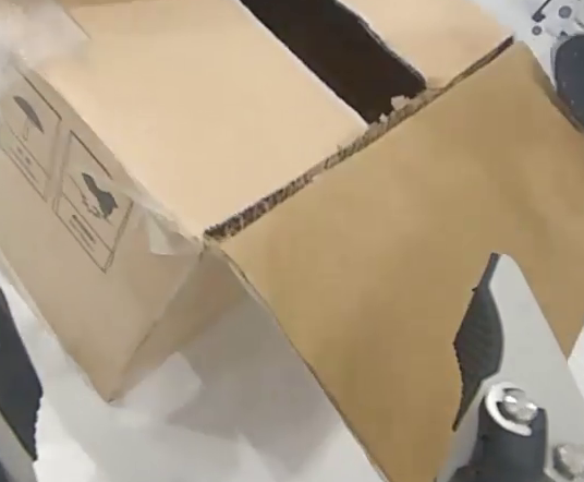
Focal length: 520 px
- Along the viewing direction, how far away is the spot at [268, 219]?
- About 6.4 inches.
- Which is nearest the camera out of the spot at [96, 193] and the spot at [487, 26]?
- The spot at [96, 193].
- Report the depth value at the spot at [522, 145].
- About 11.0 inches.
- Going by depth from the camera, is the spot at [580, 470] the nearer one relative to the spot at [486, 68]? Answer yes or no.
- Yes.
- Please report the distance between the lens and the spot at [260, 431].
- About 11.8 inches.
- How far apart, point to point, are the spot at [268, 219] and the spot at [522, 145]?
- About 7.0 inches.
